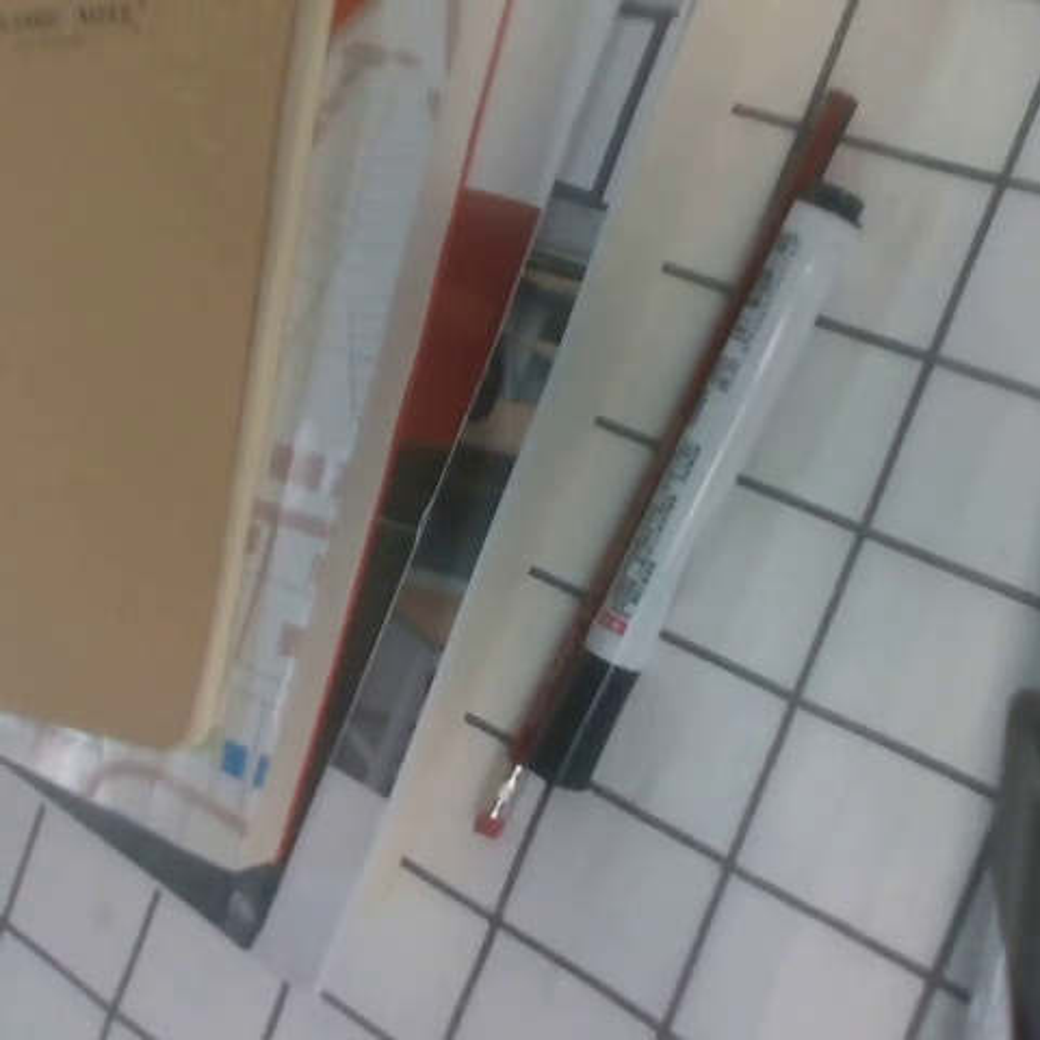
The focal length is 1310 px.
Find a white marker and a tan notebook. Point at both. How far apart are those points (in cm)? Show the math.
White marker: pixel (787, 302), depth ≈ 27.9 cm
Tan notebook: pixel (157, 128), depth ≈ 29.0 cm
Offset in the image plane ≈ 14.3 cm
Depth offset = 29.0 − 27.9 = 1.1 cm
Total distance = √(offset in the image plane² + depth offset²) = √(14.3² + 1.1²) = 14.3 cm
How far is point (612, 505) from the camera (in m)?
0.31
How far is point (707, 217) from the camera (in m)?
0.30
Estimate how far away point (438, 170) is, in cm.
27.8
